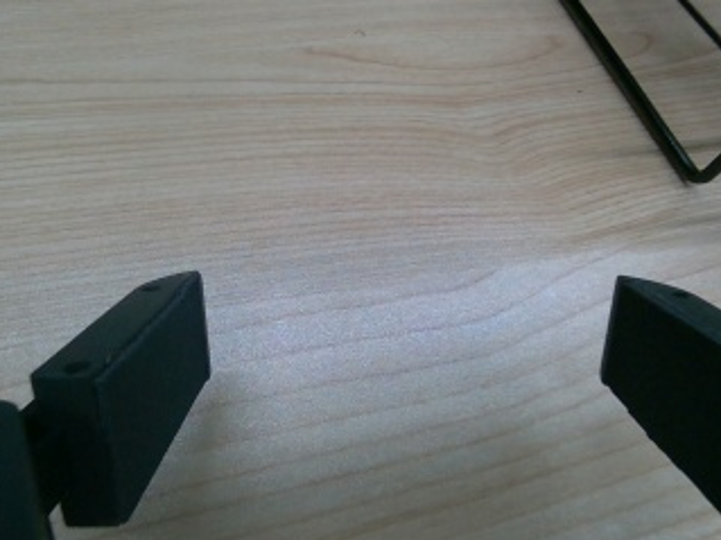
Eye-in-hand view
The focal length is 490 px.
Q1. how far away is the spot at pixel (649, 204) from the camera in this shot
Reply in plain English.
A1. The spot at pixel (649, 204) sits about 15.3 cm away.

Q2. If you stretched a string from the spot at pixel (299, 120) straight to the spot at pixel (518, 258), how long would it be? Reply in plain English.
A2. About 7.8 cm apart.

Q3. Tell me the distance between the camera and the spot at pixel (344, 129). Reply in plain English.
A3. Approximately 15.4 cm.

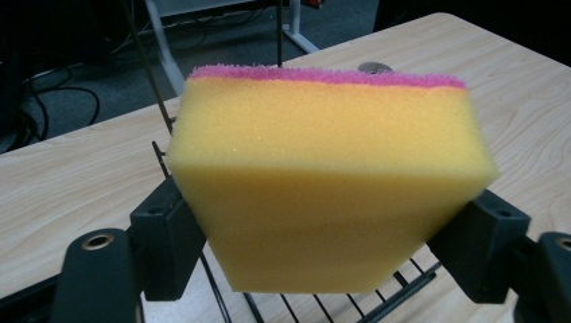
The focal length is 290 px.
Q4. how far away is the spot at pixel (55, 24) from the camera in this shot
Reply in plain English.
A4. The spot at pixel (55, 24) sits about 122.6 cm away.

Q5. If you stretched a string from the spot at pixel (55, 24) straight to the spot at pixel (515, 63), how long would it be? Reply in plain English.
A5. About 159.4 cm apart.

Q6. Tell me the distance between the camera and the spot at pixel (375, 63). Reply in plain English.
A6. Approximately 41.0 cm.

